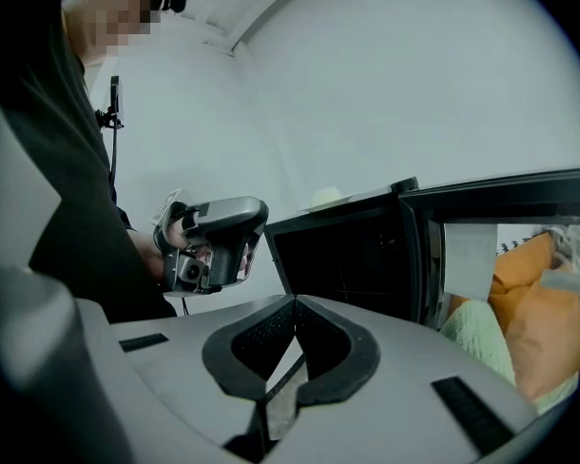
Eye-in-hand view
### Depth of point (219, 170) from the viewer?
From the viewpoint of this photo, point (219, 170) is 688mm away.

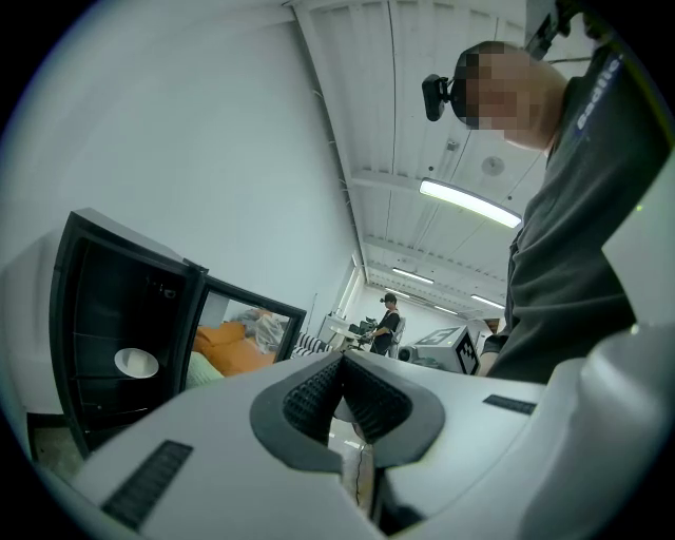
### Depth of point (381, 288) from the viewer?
From the viewpoint of this photo, point (381, 288) is 4843mm away.

